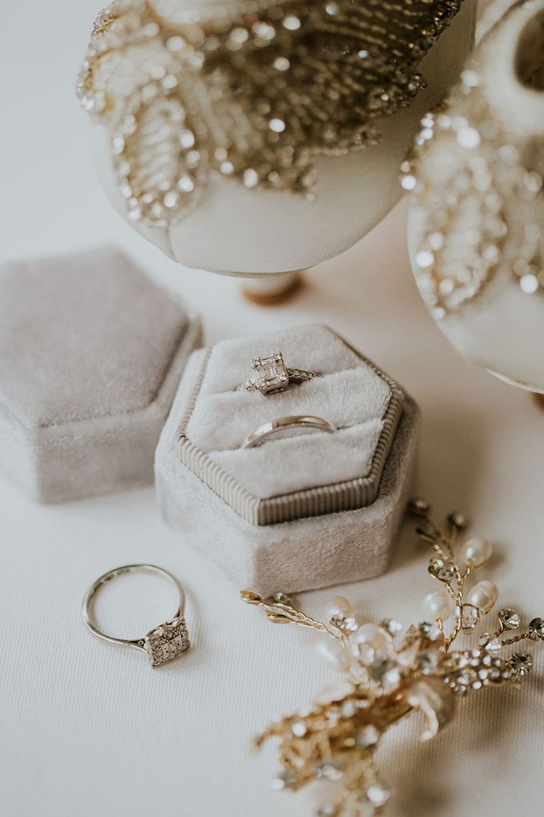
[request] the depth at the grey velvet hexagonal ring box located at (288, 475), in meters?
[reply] 0.256 meters
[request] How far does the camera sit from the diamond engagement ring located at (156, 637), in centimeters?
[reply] 25.8 centimeters
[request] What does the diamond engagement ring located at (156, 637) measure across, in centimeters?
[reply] 1.7 centimeters
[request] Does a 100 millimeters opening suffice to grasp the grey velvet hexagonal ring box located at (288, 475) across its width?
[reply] Yes
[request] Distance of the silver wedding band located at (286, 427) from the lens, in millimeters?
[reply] 260 millimeters
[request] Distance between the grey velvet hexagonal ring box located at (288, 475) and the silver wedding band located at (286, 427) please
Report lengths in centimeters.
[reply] 1.1 centimeters
